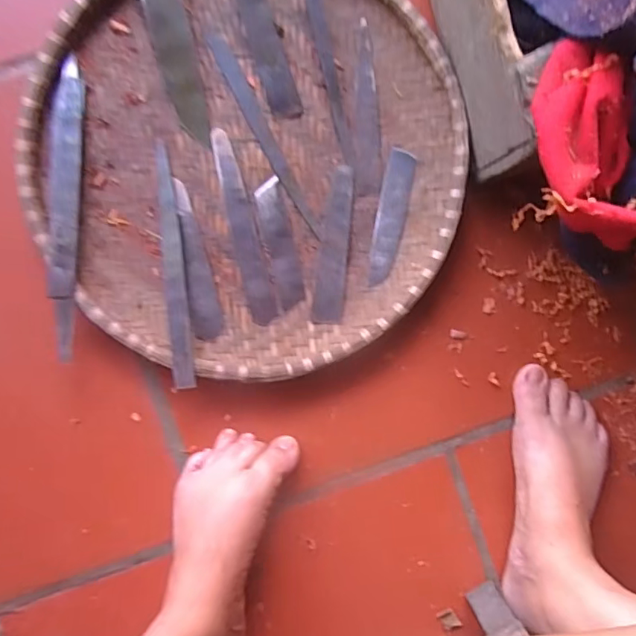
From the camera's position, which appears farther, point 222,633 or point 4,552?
point 4,552

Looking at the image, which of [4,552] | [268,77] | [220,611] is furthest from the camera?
[4,552]

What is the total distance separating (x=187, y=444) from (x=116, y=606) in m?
0.163

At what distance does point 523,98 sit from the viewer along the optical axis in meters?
0.297

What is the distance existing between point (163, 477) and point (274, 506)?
0.096 m

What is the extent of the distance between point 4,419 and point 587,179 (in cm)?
46.0

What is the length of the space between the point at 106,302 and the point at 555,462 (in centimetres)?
38.0

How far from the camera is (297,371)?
409 millimetres

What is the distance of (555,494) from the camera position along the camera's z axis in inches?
15.41

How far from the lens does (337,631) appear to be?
1.477ft

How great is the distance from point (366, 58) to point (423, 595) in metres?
0.455

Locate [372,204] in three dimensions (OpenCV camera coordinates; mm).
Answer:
(46, -94, 425)

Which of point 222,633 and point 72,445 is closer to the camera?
point 222,633

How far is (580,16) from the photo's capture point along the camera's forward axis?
0.274 meters

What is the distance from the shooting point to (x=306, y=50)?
1.369 feet

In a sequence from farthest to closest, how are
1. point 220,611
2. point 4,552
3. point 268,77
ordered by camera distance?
1. point 4,552
2. point 268,77
3. point 220,611

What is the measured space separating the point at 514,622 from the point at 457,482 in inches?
4.32

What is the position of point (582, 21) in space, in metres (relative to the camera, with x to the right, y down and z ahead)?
(0.146, -0.164, 0.273)

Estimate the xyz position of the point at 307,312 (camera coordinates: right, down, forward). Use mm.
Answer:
(-8, -5, 430)

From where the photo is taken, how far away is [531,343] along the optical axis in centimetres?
43.5

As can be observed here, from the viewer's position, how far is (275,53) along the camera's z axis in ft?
1.334

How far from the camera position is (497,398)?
0.437 meters
